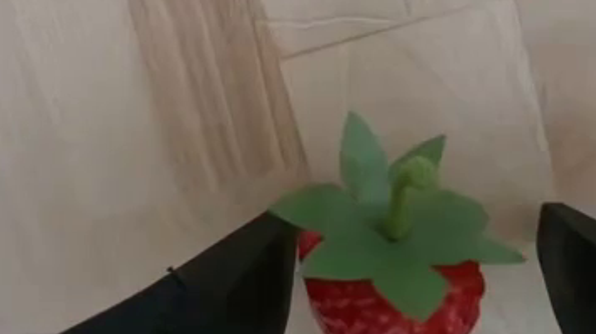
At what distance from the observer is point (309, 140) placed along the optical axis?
0.107 metres

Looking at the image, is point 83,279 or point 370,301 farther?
point 83,279

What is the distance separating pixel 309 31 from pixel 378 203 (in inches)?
1.37

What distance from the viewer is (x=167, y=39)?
0.343 feet

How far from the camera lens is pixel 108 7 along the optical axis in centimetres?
10.4

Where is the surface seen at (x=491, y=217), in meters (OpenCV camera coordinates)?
(0.039, 0.010, 0.107)

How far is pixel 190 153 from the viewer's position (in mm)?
109

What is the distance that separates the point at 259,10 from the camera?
0.334 ft

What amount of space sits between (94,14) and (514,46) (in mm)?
79

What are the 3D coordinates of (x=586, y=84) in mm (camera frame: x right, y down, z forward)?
(56, -16, 99)

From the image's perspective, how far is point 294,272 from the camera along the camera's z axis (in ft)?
0.338

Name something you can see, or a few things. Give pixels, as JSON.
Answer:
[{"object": "strawberry", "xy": [386, 299]}]

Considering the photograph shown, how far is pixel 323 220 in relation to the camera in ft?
0.308

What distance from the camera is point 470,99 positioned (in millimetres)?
102

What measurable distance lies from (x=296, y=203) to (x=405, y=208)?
2.1cm

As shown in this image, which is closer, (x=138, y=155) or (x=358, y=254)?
(x=358, y=254)
